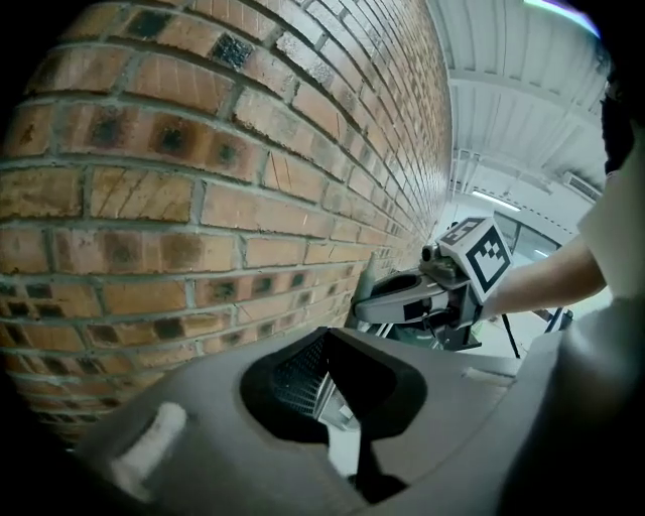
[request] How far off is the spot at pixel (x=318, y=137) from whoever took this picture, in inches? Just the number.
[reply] 8.1
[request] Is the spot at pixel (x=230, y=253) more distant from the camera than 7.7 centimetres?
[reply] Yes.
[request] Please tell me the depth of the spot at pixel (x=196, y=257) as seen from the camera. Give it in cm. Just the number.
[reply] 15.3
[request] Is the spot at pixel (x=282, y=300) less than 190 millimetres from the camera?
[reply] No.
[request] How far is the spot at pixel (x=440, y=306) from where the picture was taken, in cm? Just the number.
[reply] 14.2
